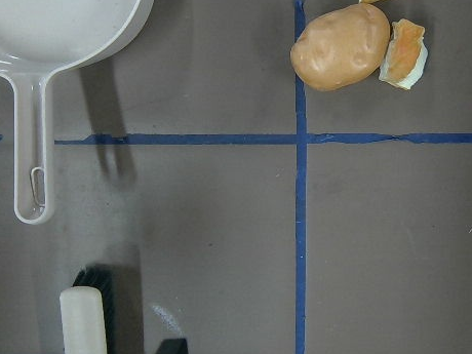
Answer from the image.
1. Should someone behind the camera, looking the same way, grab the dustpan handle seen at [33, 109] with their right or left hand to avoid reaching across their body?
left
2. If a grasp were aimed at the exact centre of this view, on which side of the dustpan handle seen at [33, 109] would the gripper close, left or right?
right
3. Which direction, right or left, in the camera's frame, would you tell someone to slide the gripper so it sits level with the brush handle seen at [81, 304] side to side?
left
